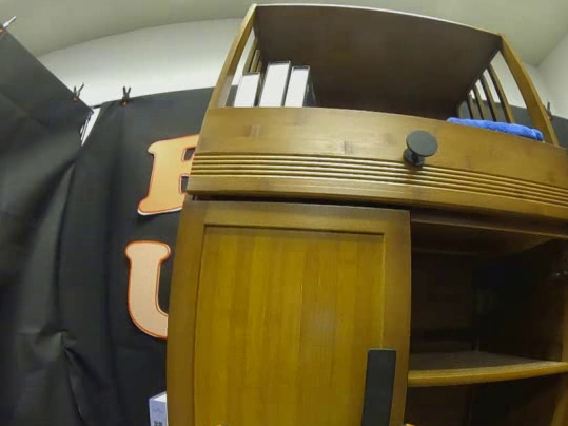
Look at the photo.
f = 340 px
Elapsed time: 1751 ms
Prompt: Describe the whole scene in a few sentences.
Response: A brown wooden cabinet stands in front of black fabric that carries large orange letters. It has a drawer with a round black knob, a panel door with a long black handle and open shelving on the right. White box-like or binder-like items and a blue cloth sit on the top shelf.

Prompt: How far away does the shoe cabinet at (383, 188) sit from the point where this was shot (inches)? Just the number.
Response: 14.9

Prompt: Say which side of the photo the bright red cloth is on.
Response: The cloth is blue rather than red, and it is on the right side.

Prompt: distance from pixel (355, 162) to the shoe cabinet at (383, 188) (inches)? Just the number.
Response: 1.9

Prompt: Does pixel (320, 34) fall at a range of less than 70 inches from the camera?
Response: yes

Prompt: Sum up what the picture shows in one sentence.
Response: The picture shows a wooden cabinet seen from a low angle, with black fabric hanging behind it.

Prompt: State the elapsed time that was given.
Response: 1751 ms

